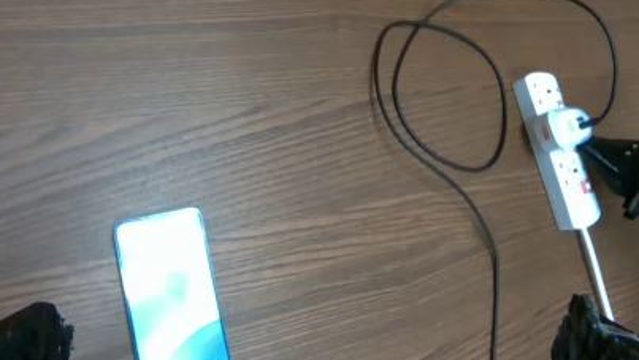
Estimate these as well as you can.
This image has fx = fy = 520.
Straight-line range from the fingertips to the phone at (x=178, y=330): 382 millimeters.
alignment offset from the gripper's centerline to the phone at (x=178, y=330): Left: 119 millimeters, down: 259 millimeters.
